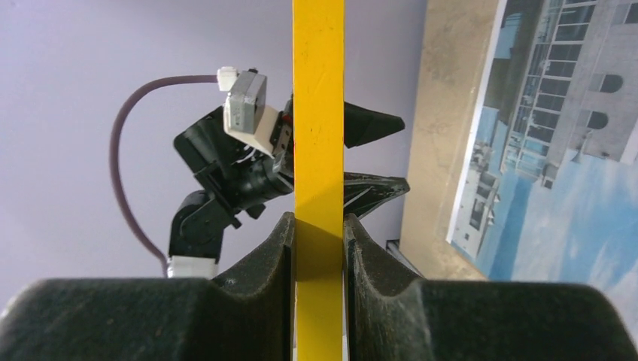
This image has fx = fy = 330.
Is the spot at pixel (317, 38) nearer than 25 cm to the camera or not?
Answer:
yes
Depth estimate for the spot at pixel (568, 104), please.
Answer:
approx. 35 cm
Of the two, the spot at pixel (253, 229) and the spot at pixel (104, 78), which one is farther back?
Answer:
the spot at pixel (253, 229)
